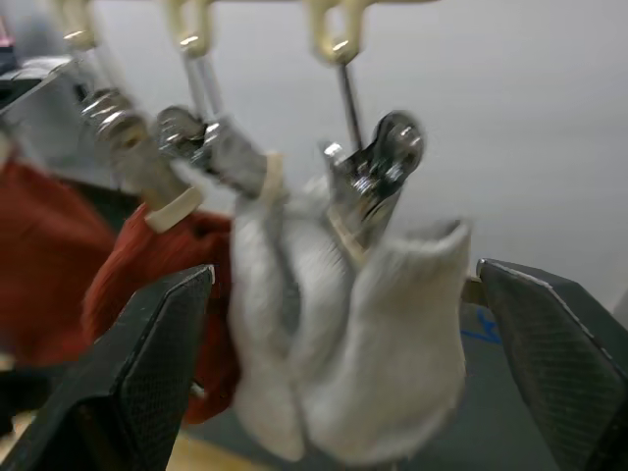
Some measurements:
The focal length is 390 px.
- 3D distance between the surface at (144, 310) and the surface at (562, 329) (mm): 78
- depth of the surface at (582, 401) (mm): 65
- the surface at (562, 329) range from camera (mm): 70
- the surface at (144, 310) depth value (mm): 73
- the surface at (549, 348) z-depth (mm): 75
- the surface at (582, 401) to the surface at (583, 421) dist (mm): 4
- the surface at (588, 343) depth (mm): 64
- the surface at (583, 421) camera range (mm): 66
